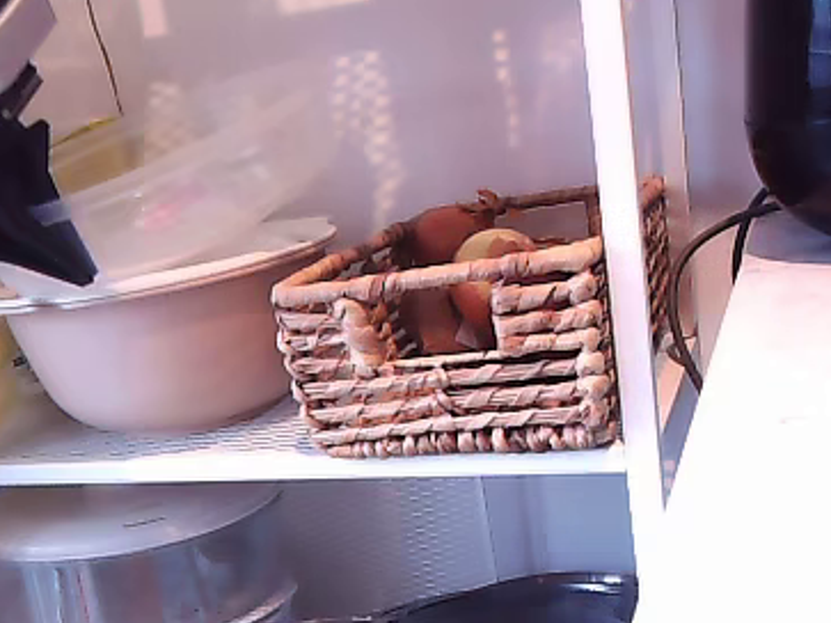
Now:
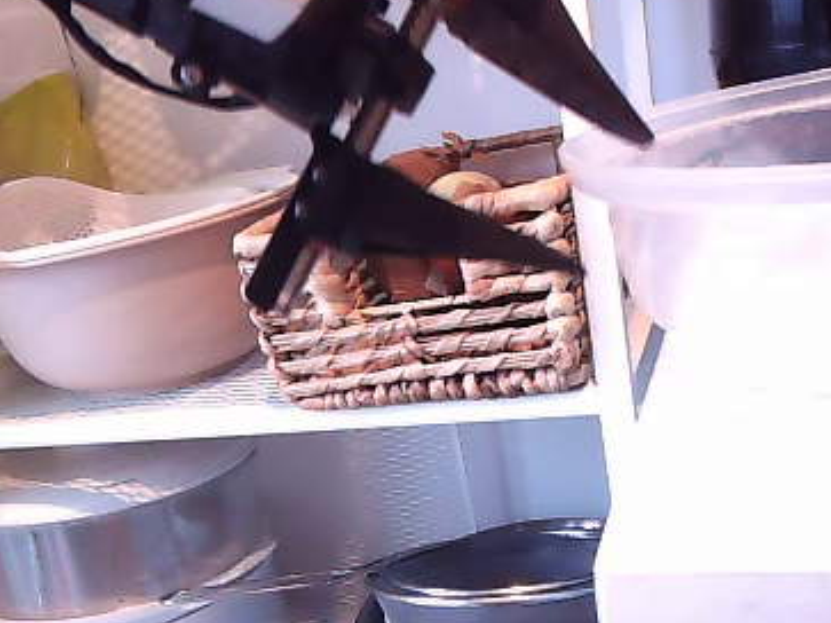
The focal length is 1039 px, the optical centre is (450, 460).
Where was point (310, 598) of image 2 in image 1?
out of view
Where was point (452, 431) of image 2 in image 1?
[476, 483]
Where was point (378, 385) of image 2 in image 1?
[407, 436]
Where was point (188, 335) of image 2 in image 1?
[222, 380]
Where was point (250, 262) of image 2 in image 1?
[287, 312]
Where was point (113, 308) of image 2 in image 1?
[150, 351]
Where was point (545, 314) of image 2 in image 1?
[575, 372]
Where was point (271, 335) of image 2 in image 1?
[304, 383]
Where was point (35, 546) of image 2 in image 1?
[60, 582]
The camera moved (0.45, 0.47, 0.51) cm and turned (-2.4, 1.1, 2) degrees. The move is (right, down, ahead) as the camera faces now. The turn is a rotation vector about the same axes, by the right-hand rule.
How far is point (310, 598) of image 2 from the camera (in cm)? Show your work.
In image 1: out of view, so can't triangulate
Estimated depth ≈ 98.4 cm
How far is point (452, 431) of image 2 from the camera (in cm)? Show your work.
In image 1: (476, 483)
Lens distortion: small
With the camera's turn undone = (476, 483) rotated by (2.4, -1.1, -2) degrees = (456, 439)
Shift in y = 439 - 431 = 8 px, too small to triangulate
Estimated depth ≈ 96.0 cm
